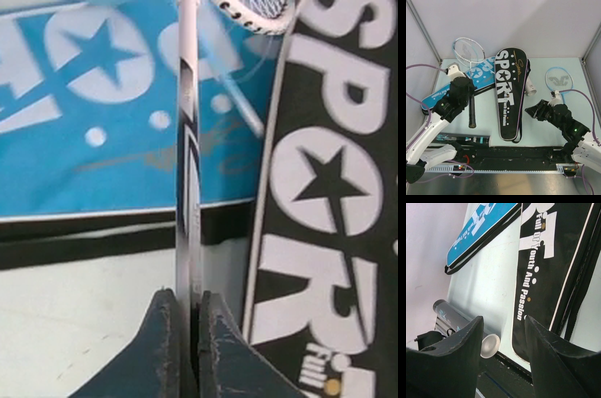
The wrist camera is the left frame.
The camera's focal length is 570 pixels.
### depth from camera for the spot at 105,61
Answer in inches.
20.0 in

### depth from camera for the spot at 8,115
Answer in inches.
17.9 in

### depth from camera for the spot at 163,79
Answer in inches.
20.7 in

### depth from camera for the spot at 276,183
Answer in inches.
17.9 in

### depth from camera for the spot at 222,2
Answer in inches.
9.5 in

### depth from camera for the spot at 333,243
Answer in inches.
17.8 in

